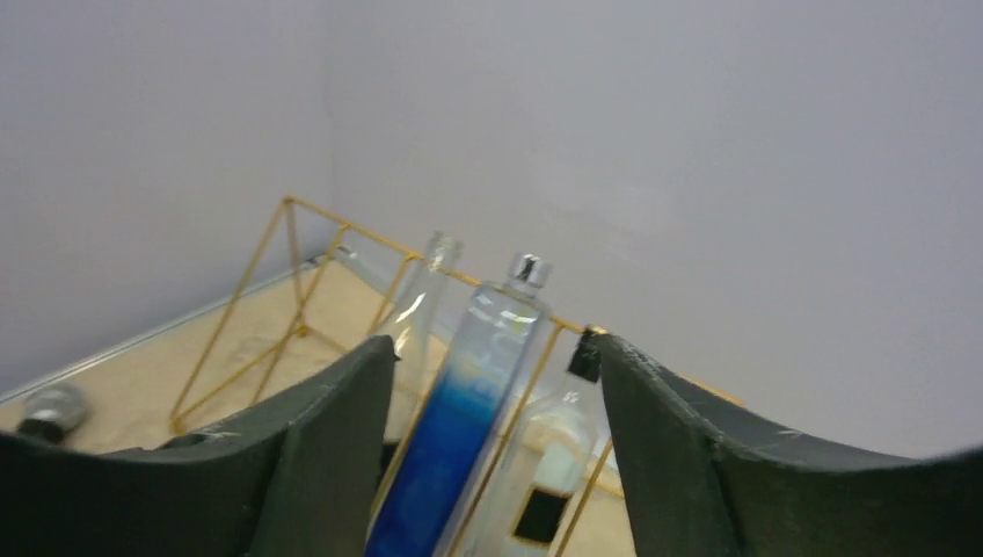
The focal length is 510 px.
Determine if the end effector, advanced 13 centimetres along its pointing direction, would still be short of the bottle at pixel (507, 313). Yep.
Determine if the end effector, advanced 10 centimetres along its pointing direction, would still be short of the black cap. Yep.
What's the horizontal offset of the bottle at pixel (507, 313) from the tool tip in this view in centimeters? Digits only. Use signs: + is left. -0.7
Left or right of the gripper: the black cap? right
